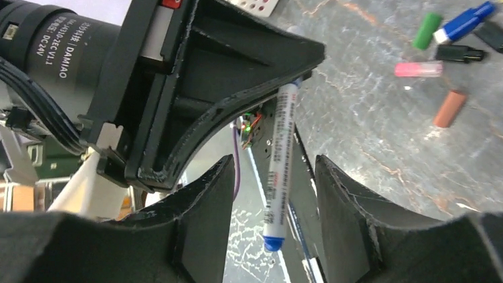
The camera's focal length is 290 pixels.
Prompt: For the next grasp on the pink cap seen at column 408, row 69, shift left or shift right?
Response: right

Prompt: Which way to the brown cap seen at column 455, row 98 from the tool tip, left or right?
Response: right

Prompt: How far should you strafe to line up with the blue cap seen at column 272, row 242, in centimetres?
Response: 0.1 centimetres to the left

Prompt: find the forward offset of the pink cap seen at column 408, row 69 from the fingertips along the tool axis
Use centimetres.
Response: about 12.4 centimetres

